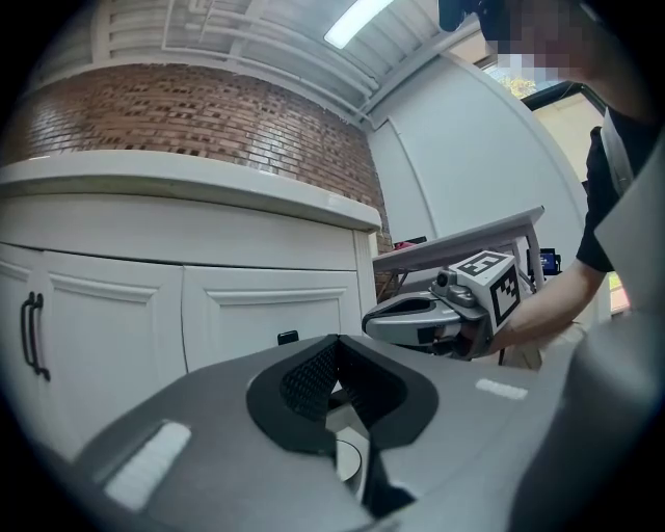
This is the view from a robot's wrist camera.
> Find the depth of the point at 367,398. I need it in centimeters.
7.5 cm.
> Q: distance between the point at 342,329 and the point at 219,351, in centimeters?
20.0 cm.
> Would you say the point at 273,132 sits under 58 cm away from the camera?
No.
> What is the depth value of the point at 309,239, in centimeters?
27.1 cm.
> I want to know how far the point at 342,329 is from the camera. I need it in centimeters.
27.6 cm.
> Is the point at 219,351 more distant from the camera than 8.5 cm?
Yes.
